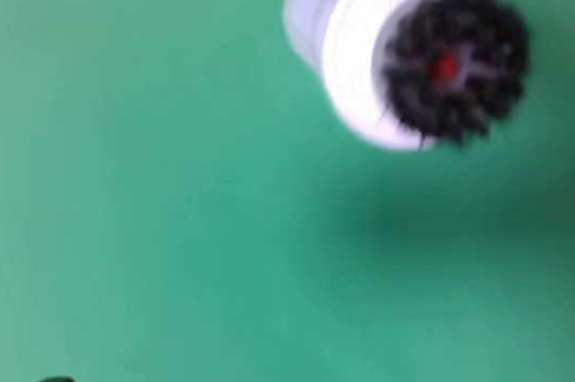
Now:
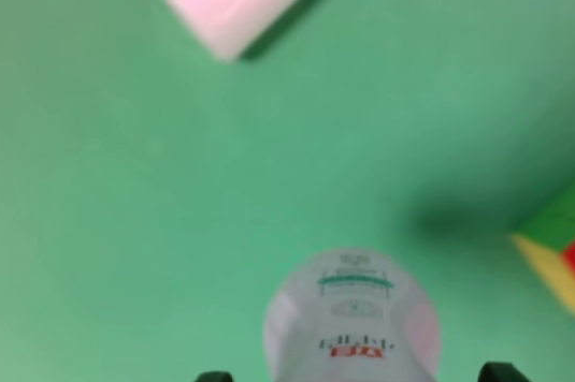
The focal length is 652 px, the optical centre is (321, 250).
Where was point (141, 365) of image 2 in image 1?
[203, 46]
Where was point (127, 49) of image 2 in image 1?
out of view
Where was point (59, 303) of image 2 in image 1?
out of view
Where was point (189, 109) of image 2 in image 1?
out of view
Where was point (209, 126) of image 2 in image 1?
out of view
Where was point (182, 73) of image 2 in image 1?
out of view
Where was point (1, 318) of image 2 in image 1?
out of view
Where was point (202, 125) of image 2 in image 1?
out of view
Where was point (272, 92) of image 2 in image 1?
out of view
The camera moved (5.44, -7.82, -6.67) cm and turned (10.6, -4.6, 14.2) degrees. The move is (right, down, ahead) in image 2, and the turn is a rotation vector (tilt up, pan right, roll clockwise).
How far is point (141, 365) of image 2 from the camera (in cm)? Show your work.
Same point in image 1: (203, 46)
Lens distortion: small
Without the rotation = (203, 46) rotated by (-10.6, 4.6, -14.2) degrees = (230, 200)
Disparity in y = 200 - 365 = -165 px
Pixels from centre = 200 - 250 = -50 px
Depth = (focal length × move down - pixels from centre × move ahead) / disparity = (652 × (-7.82) - (-50) × (-6.67)) / (-165) = (-5098.64 - 333.5) / (-165) = -5432.14 / (-165) = 32.9 cm
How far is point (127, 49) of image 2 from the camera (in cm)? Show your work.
Same point in image 1: out of view, so can't triangulate
Depth ≈ 30.3 cm
